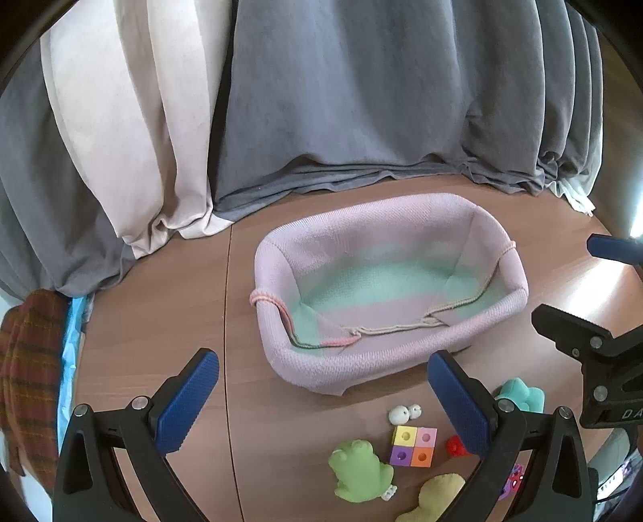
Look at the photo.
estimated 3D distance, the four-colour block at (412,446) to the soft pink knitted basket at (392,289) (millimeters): 171
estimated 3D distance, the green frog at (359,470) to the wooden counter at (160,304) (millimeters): 365
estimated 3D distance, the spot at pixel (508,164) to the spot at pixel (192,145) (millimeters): 588
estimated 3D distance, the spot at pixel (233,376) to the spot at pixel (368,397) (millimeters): 153
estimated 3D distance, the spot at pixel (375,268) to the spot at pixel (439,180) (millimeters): 333
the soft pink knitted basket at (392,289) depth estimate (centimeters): 27.6
